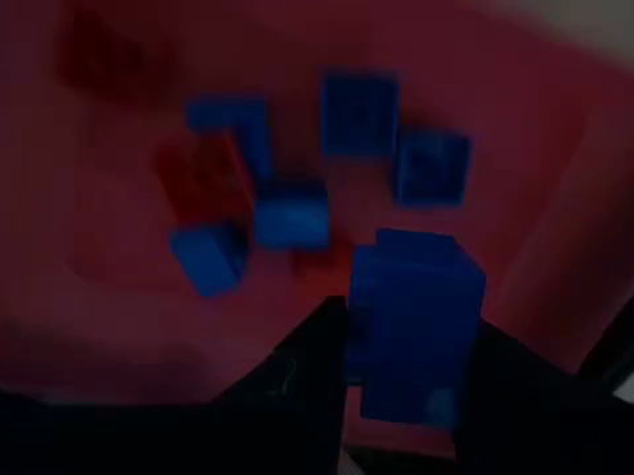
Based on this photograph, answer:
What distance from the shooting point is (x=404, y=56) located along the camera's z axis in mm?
191

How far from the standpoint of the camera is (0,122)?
0.198m

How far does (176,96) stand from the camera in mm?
196

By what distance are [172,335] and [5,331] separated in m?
0.087

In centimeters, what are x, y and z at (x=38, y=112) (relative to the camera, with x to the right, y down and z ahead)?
(-12.1, -5.5, 19.7)

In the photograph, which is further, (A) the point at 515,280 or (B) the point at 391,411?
(A) the point at 515,280

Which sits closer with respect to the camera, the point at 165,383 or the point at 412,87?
the point at 412,87

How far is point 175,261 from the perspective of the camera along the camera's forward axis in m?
0.230

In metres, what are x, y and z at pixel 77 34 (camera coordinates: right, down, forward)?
(-0.091, -0.077, 0.171)

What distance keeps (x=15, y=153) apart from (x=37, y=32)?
0.180ft

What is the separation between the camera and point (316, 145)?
0.206 meters

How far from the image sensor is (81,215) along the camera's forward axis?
218mm

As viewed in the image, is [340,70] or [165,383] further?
[165,383]

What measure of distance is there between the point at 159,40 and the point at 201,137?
0.164 feet

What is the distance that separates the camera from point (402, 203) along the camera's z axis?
0.635 feet

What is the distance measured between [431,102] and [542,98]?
0.055 meters

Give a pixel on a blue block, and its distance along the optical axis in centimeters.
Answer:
(412, 323), 7.6 centimeters

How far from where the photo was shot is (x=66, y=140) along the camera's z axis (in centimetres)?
20.3
